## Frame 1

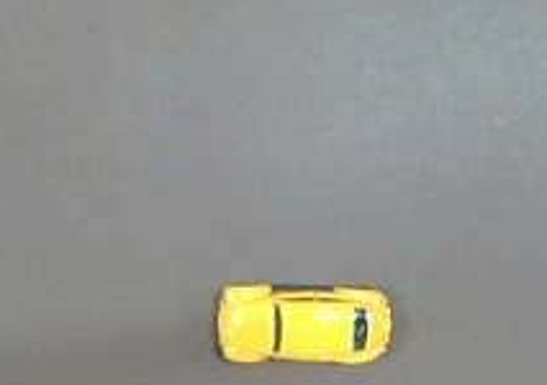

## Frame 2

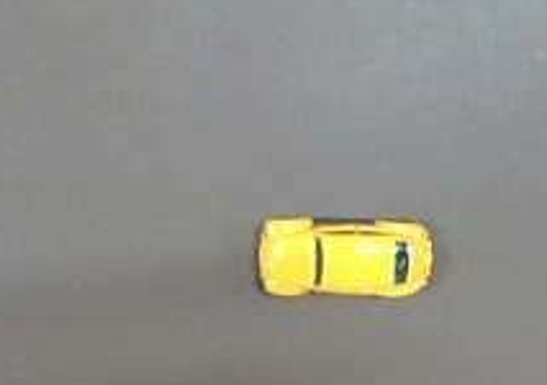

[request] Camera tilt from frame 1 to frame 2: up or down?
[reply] down
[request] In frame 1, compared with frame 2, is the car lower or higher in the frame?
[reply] lower
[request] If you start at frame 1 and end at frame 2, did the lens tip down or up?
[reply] down
